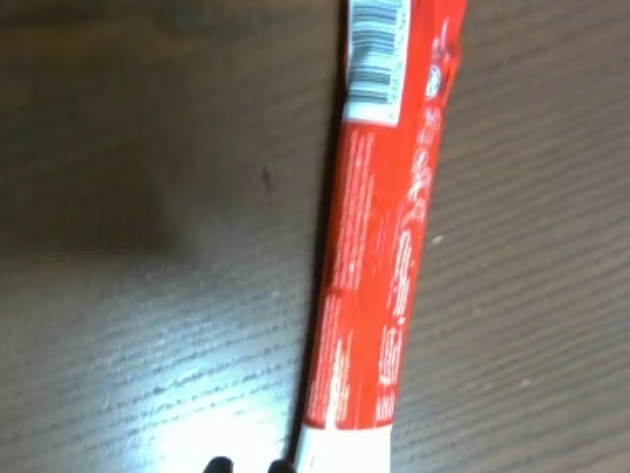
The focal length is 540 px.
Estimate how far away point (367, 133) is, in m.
0.136
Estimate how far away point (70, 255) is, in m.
0.138
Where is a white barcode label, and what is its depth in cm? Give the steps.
Position in the image: (386, 43)
Edges: (350, 60), (406, 63)
Size in pixels = √((406 − 350)² + (63 − 60)²) = 56 px
Actual size ≈ 1.4 cm
Distance from the camera = focal length × actual size / size in pixels = 540 × 1.4 / 56 = 13.5 cm
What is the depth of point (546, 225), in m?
0.162
